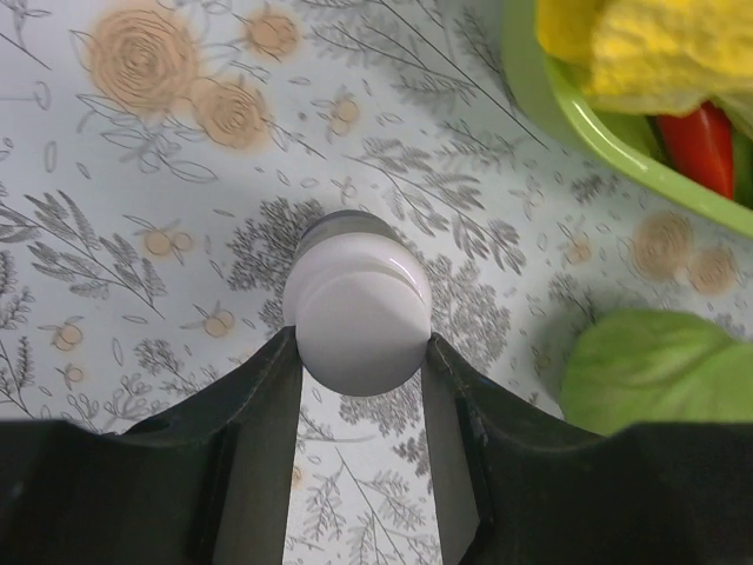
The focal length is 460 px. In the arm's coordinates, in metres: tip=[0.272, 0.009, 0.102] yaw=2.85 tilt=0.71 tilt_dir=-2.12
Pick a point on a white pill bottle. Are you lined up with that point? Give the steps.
White pill bottle: pixel (357, 299)
Spot straight below the gripper: (363, 342)
Error right in the picture ≈ -0.006 m
Error up in the picture ≈ 0.019 m
Picture right, in the arm's axes = (cos(yaw), sin(yaw)) = (cos(2.85), sin(2.85)) = (-0.958, 0.287)
Picture up, in the arm's axes = (-sin(yaw), cos(yaw)) = (-0.287, -0.958)
Move = error right × picture right + error up × picture up = -0.006 × (-0.958, 0.287) + 0.019 × (-0.287, -0.958) = (0.000, -0.020) m
Target = tip + move = (0.272, 0.009) + (0.000, -0.020) = (0.272, -0.011) m
Distance to move = √(0.000² + (-0.020)²) = 0.02000 m
Lined up (within 0.02 m)? 0.02000 ≥ 0.02, so no
